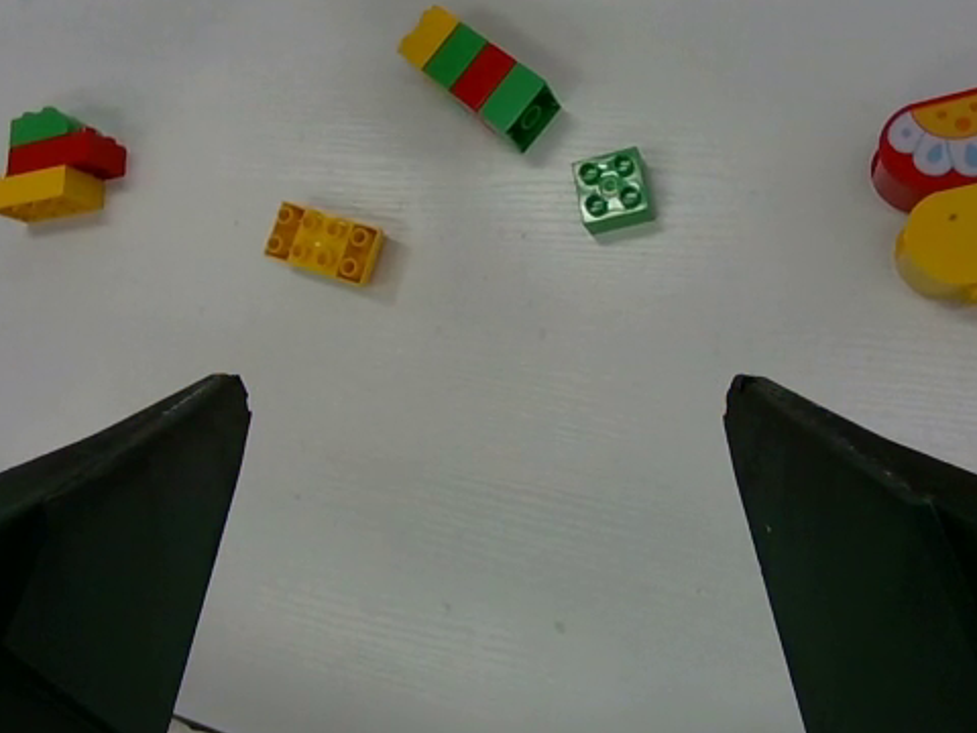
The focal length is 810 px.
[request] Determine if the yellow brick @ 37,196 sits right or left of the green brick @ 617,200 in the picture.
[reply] left
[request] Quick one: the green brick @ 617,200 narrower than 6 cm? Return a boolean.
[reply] true
